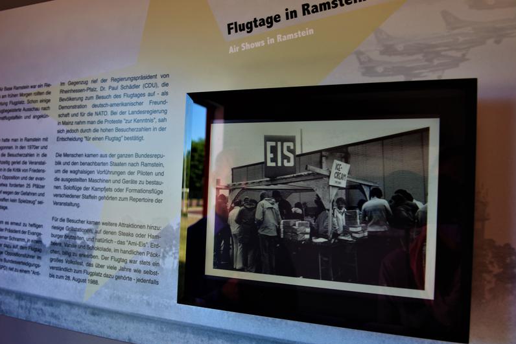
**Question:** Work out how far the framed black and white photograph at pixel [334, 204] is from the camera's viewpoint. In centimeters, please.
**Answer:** 69.1 centimeters from the camera.

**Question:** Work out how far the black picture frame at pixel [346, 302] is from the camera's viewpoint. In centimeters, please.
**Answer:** 68.7 centimeters from the camera.

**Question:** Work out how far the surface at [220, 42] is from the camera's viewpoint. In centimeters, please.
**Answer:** 81.1 centimeters from the camera.

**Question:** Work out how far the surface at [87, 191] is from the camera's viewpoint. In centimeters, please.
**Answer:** 91.5 centimeters from the camera.

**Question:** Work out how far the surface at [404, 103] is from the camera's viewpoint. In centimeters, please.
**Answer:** 66.3 centimeters from the camera.

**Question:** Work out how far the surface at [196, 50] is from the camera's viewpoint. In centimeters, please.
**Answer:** 82.9 centimeters from the camera.

